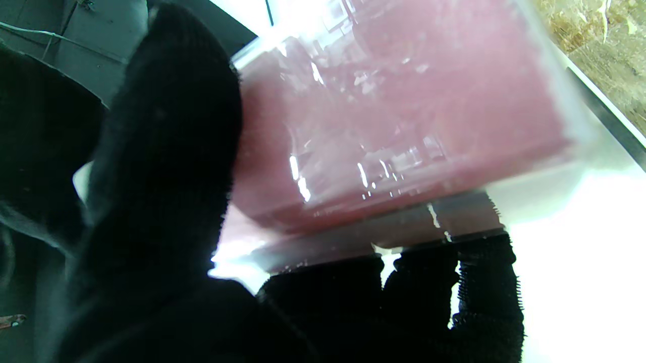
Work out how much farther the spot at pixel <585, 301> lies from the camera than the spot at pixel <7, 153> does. approximately 27.1 cm
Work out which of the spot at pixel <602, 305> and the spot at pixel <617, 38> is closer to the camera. the spot at pixel <617, 38>
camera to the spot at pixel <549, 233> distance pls approximately 46.1 cm
